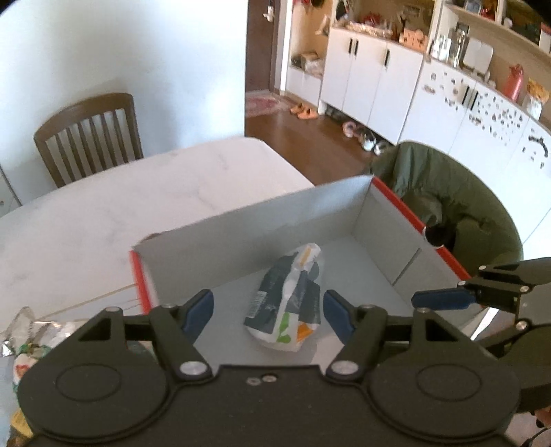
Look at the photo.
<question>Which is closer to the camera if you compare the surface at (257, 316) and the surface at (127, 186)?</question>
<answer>The surface at (257, 316).</answer>
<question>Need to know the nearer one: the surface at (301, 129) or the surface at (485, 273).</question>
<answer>The surface at (485, 273).</answer>
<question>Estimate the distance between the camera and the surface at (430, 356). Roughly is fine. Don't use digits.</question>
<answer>Six centimetres.</answer>
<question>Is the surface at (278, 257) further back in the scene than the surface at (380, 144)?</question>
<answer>No.</answer>
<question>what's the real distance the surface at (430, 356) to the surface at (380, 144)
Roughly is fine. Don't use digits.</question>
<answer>Two hundred five centimetres.</answer>
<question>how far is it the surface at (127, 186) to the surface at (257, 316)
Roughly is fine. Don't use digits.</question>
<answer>Thirty-two centimetres.</answer>
